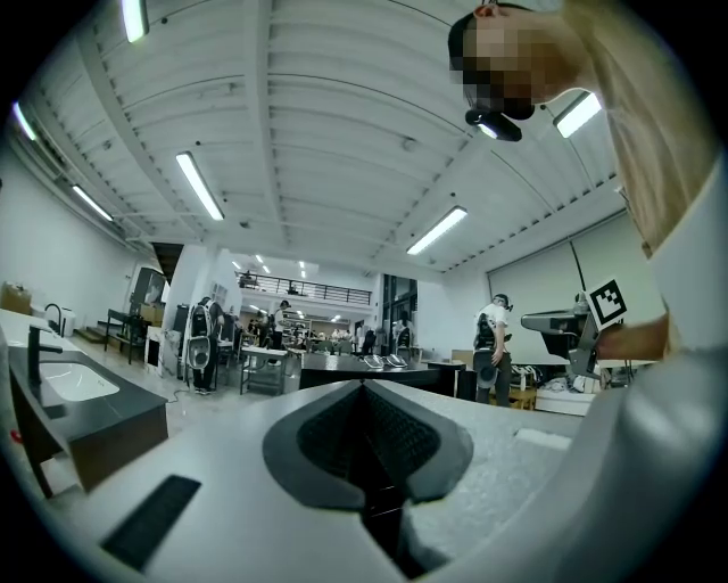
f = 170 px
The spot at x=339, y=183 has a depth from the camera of 186 centimetres.
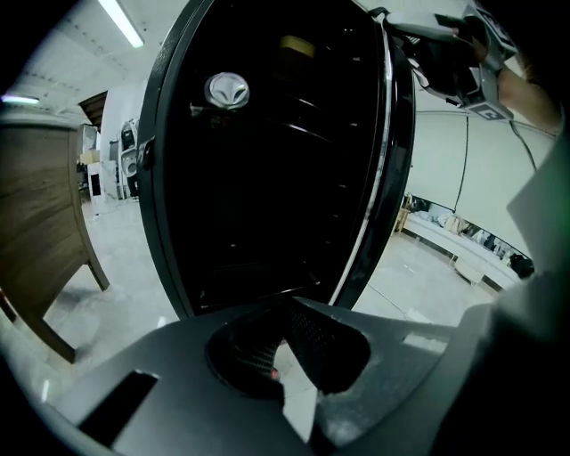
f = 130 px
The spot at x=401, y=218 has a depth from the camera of 184 centimetres.
